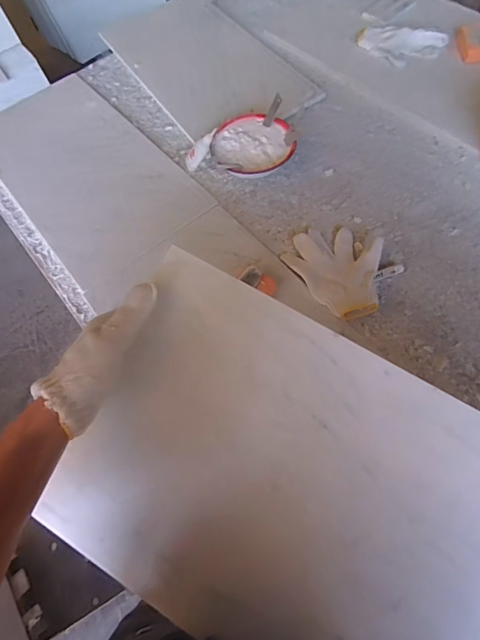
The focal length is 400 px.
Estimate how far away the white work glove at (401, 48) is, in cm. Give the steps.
Edge pixels: (355, 41), (444, 49)
Real span ≈ 21.0 cm
Apparent span = sqrt((444 - 355)^2 + (49 - 41)^2) = 89 px
Depth = focal length * real span / apparent span = 400 * 21.0 / 89 = 94.4 cm
